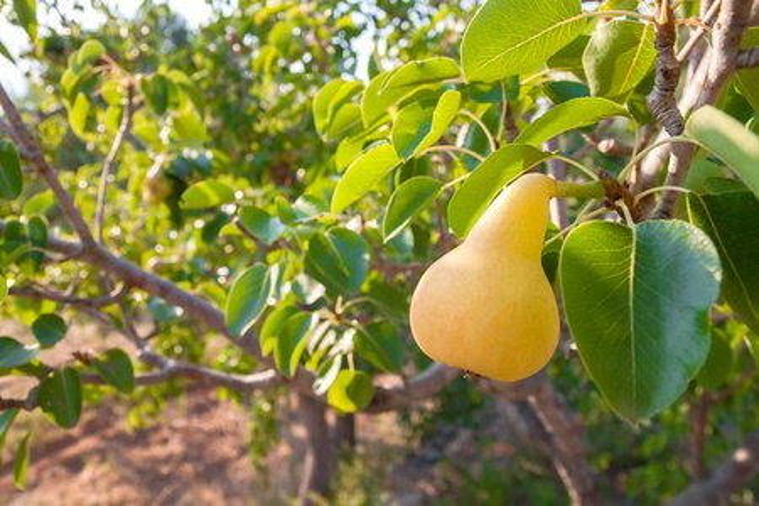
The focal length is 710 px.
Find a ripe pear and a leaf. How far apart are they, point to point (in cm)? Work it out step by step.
Ripe pear: pixel (493, 290), depth ≈ 34.4 cm
Leaf: pixel (640, 309), depth ≈ 30.6 cm
Offset in the image plane ≈ 5.8 cm
Depth offset = 34.4 - 30.6 = 3.8 cm
Distance = √(offset in the image plane² + depth offset²) = √(5.8² + 3.8²) = 6.9 cm
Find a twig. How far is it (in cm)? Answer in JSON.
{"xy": [110, 164], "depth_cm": 94.7}
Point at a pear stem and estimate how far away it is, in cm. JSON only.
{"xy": [581, 189], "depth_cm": 37.3}
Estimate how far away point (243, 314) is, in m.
0.603
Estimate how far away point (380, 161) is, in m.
0.477
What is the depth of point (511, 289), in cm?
34.6
